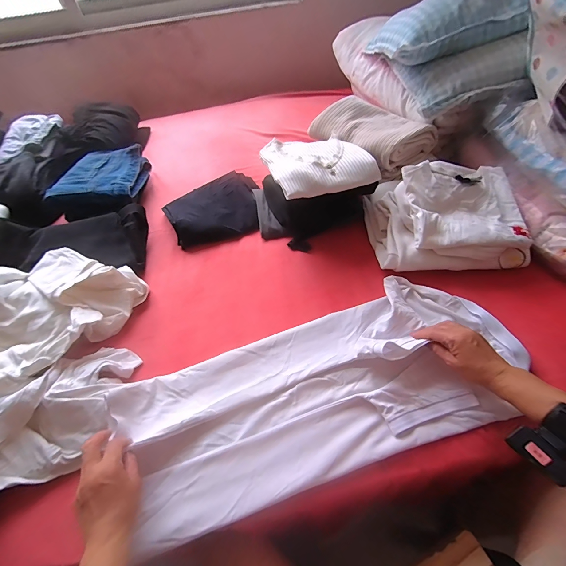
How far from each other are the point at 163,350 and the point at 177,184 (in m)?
0.549

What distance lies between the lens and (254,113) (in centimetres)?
112.1

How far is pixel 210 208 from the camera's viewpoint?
30.79 inches

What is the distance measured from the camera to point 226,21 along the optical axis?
1156 millimetres

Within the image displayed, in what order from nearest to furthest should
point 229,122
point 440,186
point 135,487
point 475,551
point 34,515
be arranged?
point 135,487 < point 34,515 < point 475,551 < point 440,186 < point 229,122

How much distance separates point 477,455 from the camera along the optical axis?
47.6 centimetres

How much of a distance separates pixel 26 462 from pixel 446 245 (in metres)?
0.841

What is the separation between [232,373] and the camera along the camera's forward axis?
1.817ft

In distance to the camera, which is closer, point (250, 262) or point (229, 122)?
point (250, 262)

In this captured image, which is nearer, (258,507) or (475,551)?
(258,507)

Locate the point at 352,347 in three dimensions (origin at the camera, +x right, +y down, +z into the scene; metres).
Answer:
(0.130, 0.119, 0.560)

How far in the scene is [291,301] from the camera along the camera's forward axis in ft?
2.133

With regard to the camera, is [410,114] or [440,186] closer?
[440,186]

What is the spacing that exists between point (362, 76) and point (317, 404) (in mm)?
995

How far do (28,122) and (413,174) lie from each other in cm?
116.8

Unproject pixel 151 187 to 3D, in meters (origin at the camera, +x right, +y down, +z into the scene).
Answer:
(-0.401, -0.292, 0.921)

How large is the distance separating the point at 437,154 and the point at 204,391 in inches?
34.50

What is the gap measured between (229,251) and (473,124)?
0.699 metres

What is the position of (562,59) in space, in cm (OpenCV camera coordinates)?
(51.1, -40.9, 55.1)

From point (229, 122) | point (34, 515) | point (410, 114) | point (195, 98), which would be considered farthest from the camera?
point (195, 98)

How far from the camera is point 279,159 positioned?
0.677 metres

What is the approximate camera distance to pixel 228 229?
767 millimetres

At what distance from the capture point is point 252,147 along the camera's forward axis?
0.989m
